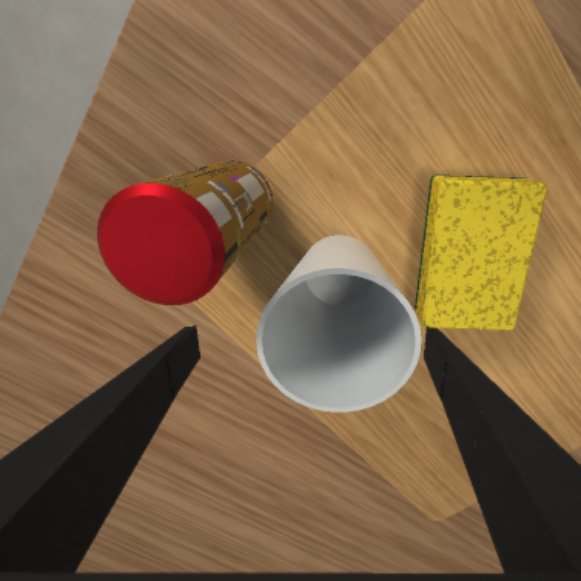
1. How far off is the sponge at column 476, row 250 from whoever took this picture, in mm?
Approximately 249 mm.
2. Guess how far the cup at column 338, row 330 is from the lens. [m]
Approximately 0.278 m.
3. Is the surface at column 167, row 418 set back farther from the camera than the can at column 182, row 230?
Yes.
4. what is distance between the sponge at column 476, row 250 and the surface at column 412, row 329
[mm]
Approximately 96 mm.
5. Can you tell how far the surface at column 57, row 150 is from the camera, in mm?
Approximately 985 mm.
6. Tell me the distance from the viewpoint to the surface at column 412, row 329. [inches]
Approximately 7.6 in.
